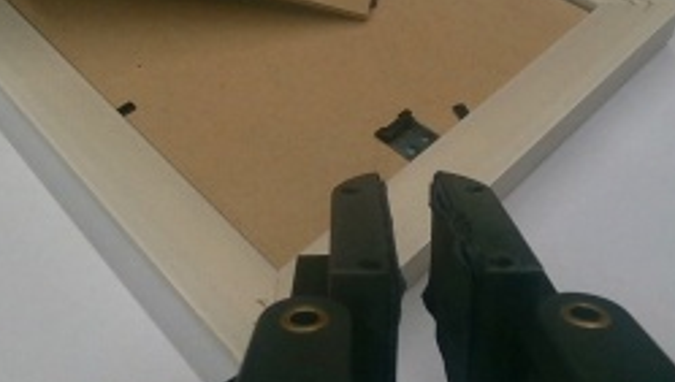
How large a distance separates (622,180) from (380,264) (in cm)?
14.3

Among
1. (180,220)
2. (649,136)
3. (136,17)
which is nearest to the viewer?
(180,220)

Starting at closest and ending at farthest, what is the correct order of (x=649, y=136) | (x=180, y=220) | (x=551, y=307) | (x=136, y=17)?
(x=551, y=307) < (x=180, y=220) < (x=649, y=136) < (x=136, y=17)

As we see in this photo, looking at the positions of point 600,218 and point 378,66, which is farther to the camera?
point 378,66

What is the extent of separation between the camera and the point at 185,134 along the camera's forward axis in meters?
0.194

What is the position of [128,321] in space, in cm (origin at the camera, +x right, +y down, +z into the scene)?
(-6.0, 3.7, 17.2)

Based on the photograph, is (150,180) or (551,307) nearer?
(551,307)

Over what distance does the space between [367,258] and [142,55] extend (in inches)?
6.58

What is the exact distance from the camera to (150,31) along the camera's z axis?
22.5 centimetres

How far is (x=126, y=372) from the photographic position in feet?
0.537

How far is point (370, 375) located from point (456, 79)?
0.468ft

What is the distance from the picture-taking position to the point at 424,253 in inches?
6.42

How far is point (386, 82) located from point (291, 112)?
0.113 feet

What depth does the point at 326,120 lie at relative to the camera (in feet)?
0.637

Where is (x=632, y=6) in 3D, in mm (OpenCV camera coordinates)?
(108, -67, 209)

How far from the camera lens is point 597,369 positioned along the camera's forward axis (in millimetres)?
60

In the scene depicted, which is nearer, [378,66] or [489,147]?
[489,147]

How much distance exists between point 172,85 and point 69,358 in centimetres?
9.5

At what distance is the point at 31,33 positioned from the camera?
22.2 cm

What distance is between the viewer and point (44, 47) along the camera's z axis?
0.217m

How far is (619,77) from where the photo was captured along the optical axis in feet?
0.658

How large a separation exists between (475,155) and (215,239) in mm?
79

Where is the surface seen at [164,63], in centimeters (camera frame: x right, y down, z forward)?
(-6.3, -4.6, 21.4)
